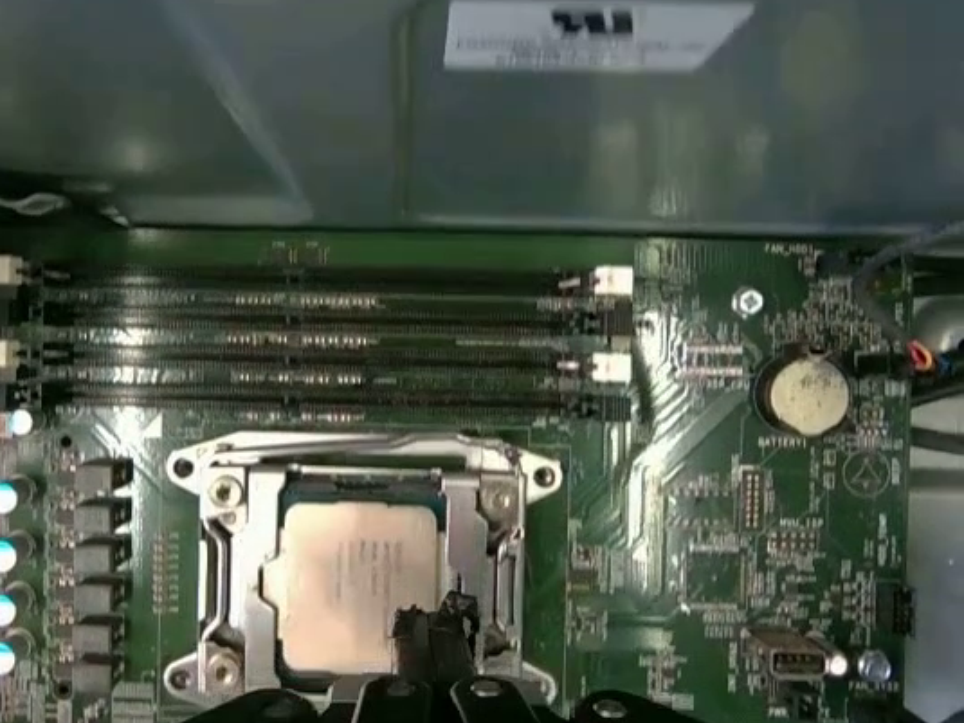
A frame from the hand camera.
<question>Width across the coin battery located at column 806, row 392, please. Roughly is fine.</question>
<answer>Something like 1in.</answer>
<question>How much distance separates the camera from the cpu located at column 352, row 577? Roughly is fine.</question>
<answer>I'd estimate 7in.</answer>
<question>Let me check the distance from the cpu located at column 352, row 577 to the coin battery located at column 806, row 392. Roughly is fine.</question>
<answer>Straight line: 5in.</answer>
